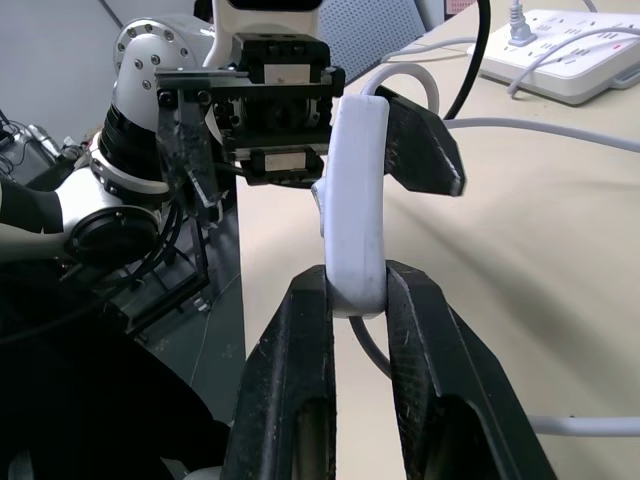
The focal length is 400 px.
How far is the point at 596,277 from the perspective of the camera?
21.6 centimetres

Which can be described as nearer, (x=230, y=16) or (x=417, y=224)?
(x=230, y=16)

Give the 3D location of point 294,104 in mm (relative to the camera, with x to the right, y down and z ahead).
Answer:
(-9, -61, 177)

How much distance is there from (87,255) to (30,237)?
0.038 meters

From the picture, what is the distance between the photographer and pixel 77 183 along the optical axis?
291 mm

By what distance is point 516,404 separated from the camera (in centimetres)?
5.9

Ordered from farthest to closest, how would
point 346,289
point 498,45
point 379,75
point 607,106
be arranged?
point 498,45 > point 607,106 > point 379,75 > point 346,289

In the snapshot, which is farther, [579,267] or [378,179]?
[579,267]

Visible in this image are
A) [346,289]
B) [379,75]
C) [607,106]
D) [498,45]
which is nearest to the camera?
[346,289]

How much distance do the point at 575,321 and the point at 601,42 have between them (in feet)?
0.882

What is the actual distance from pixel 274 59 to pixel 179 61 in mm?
100

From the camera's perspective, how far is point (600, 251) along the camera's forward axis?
0.740 ft

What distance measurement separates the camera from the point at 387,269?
9.1cm

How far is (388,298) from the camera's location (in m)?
0.087

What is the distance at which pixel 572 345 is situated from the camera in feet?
0.647

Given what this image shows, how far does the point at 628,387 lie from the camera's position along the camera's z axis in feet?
0.569

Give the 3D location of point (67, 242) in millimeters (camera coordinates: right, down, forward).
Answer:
(-181, 2, 287)

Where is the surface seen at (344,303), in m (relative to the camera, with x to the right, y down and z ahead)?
(0.007, 0.014, 0.087)

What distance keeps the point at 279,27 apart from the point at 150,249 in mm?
206

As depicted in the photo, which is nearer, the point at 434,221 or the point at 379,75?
the point at 379,75

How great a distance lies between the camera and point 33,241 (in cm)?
27.6

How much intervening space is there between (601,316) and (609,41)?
0.262 metres

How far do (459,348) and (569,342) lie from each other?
174 millimetres
